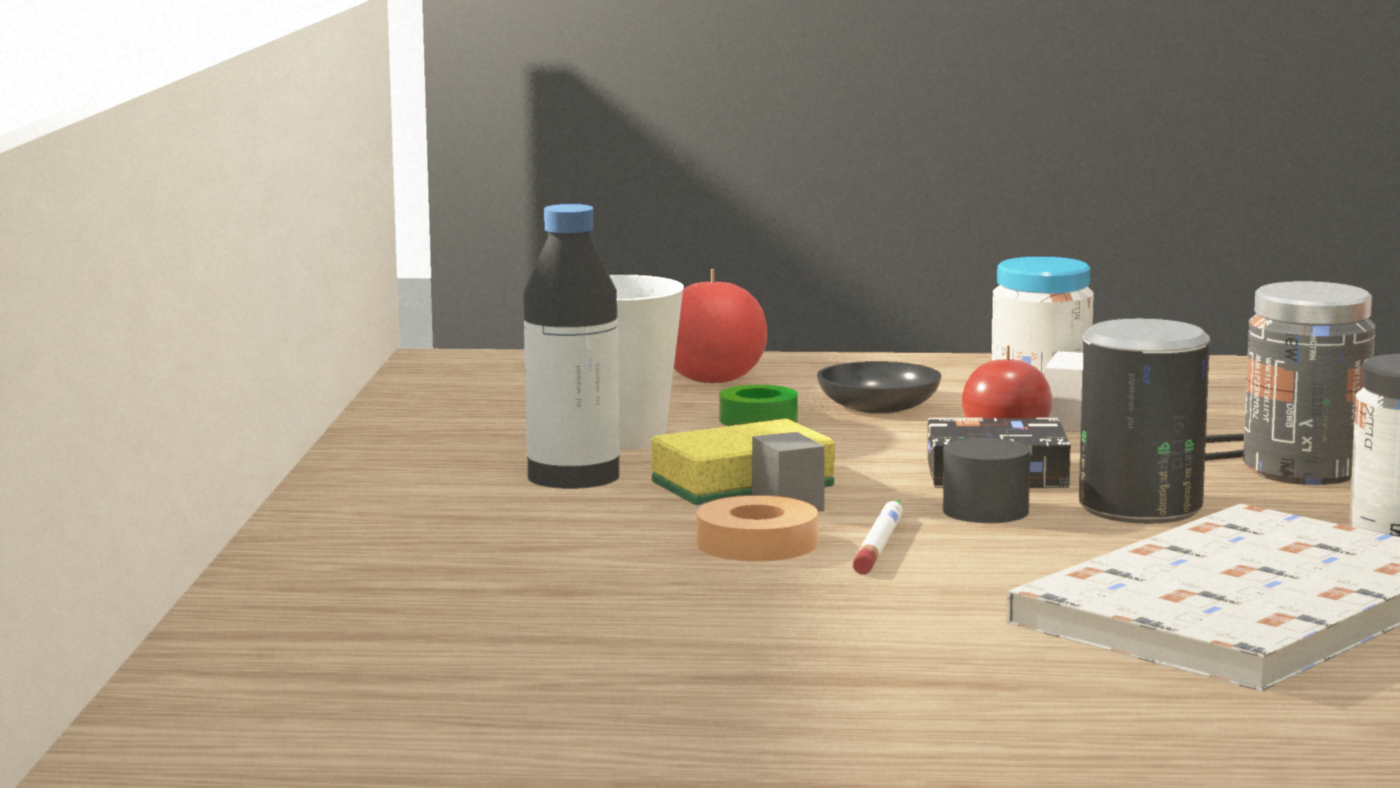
Input: Based on this photo, what's the distance between the cylinder at (986, 480) and the spot at pixel (520, 400)? Use a full sentence.
Output: The spot at pixel (520, 400) lies at a distance from the cylinder at (986, 480) of about 1.4 ft.
Input: Estimate how far the sponge at (720, 460) lies from the jar at (1041, 308) in the physical scene. Use a full sentence.
Output: Taking depth into account, the jar at (1041, 308) and the sponge at (720, 460) are 1.1 ft apart.
Input: Please verify whether the lens is less than 9 ft from the jar at (1041, 308).
Output: yep
